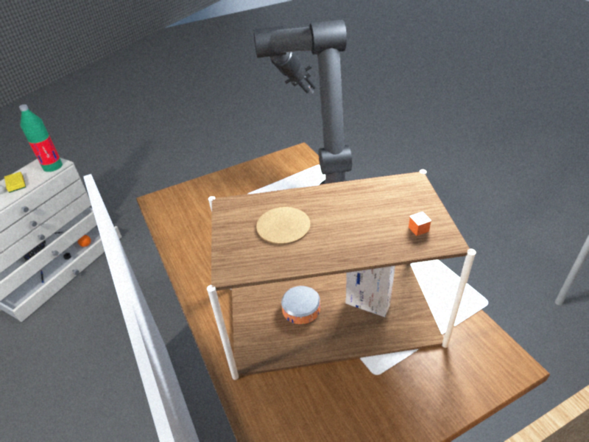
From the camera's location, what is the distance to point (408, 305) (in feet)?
3.303

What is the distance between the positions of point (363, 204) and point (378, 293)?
0.205 meters

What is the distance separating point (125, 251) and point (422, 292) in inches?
66.98

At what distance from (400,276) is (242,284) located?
0.474 metres

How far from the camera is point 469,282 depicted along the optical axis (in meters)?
2.013

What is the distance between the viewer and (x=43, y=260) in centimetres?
210.2

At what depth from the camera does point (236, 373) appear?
2.933 ft

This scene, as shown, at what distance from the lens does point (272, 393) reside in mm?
882

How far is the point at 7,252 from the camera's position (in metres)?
1.983

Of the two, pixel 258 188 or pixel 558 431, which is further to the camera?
pixel 258 188

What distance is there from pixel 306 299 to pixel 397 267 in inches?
9.93

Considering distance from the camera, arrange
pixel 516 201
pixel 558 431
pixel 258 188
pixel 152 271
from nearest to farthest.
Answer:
pixel 558 431 < pixel 258 188 < pixel 152 271 < pixel 516 201

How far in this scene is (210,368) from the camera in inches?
36.59

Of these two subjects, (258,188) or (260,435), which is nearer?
(260,435)

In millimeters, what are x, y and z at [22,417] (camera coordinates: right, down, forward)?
(-996, 719, 1663)

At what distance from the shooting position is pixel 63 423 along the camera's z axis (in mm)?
1635

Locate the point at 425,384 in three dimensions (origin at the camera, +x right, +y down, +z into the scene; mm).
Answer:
(254, 315, 877)

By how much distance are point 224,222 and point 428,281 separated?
0.513 m

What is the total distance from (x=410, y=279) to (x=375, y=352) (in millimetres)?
218

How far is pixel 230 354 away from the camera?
2.783ft

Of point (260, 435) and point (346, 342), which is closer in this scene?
point (260, 435)

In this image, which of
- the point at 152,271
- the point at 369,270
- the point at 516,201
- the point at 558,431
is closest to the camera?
the point at 558,431

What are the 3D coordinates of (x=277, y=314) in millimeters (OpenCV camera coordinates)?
(-38, 208, 1008)
